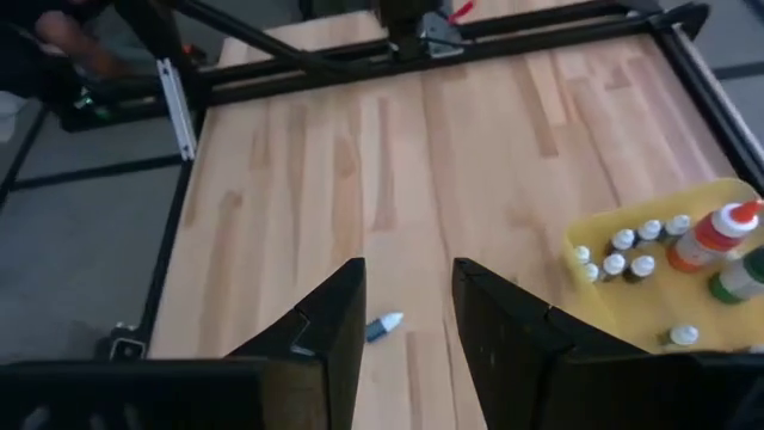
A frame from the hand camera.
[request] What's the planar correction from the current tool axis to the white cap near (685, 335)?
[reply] Right by 266 millimeters and down by 170 millimeters
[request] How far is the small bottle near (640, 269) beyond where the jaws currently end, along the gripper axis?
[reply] 247 millimeters
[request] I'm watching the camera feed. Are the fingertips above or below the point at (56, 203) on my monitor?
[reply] Below
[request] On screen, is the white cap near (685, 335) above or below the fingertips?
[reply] Below
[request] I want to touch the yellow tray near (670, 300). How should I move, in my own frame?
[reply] Right by 292 millimeters, down by 171 millimeters and forward by 248 millimeters
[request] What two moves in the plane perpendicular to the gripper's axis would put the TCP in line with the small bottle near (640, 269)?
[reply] Right by 251 millimeters and down by 134 millimeters
